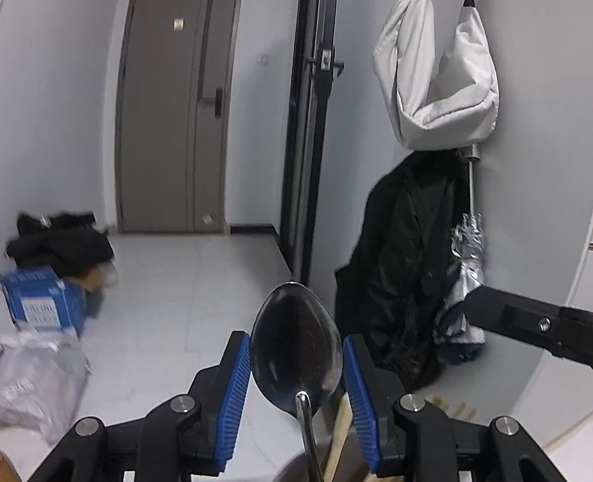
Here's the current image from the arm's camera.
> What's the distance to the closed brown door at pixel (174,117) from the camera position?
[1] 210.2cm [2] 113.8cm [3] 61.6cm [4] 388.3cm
[1]
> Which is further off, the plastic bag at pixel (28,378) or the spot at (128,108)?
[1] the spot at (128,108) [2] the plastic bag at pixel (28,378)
[1]
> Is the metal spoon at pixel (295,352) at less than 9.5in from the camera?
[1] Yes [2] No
[1]
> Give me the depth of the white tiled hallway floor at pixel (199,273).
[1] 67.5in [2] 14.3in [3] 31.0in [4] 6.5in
[1]
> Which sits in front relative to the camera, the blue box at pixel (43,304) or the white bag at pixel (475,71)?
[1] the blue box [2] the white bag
[2]
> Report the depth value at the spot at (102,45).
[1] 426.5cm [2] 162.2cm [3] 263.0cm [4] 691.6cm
[2]
